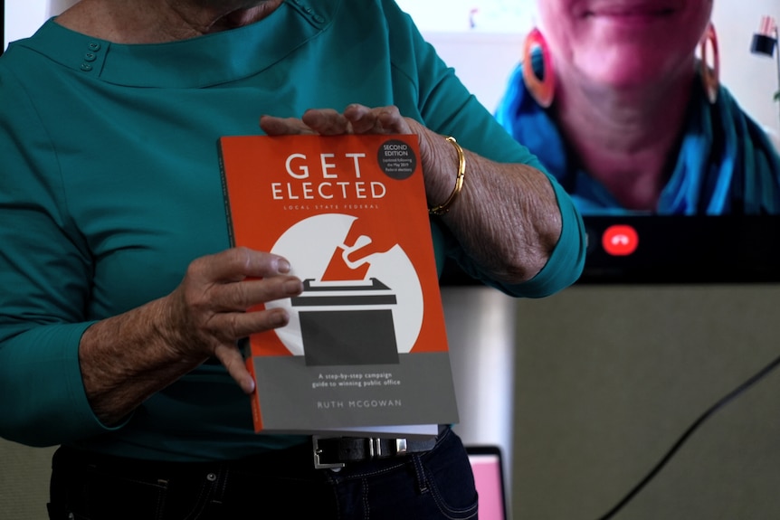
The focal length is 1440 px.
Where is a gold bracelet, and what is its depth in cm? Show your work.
Location: (458, 182)
Endpoints: (442, 214), (462, 148)
Size in pixels = √((462 − 442)² + (214 − 148)²) = 69 px
Real size ≈ 5.7 cm
Depth = focal length × real size ÷ size in pixels = 1440 × 5.7 ÷ 69 = 119.0 cm
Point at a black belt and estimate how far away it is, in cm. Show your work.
Location: (364, 449)
Endpoints: (314, 452), (435, 444)
Size in pixels = √((435 − 314)² + (452 − 444)²) = 121 px
Real size ≈ 9.8 cm
Depth = focal length × real size ÷ size in pixels = 1440 × 9.8 ÷ 121 = 116.6 cm
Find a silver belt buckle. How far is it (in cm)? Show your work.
Location: (371, 451)
Endpoints: (314, 457), (406, 446)
Size in pixels = √((406 − 314)² + (457 − 446)²) = 93 px
Real size ≈ 7.6 cm
Depth = focal length × real size ÷ size in pixels = 1440 × 7.6 ÷ 93 = 117.7 cm
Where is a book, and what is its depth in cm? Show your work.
Location: (347, 284)
Endpoints: (311, 137), (376, 436)
Size in pixels = √((376 − 311)² + (436 − 137)²) = 306 px
Real size ≈ 22.7 cm
Depth = focal length × real size ÷ size in pixels = 1440 × 22.7 ÷ 306 = 106.8 cm
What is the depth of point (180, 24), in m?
1.27
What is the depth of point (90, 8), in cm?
127.2
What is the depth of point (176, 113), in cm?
121.4
